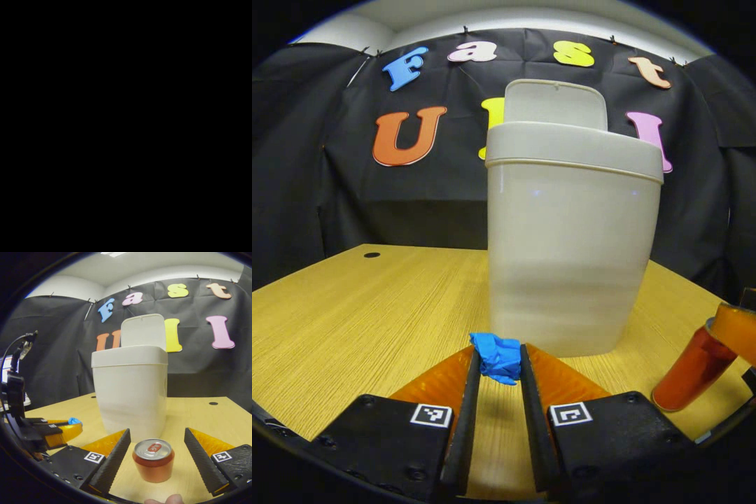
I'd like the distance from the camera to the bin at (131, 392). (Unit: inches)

10.0 inches

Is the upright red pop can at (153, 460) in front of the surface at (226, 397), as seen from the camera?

yes

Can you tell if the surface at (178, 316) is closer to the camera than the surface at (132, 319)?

no

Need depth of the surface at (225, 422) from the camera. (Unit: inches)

9.9 inches

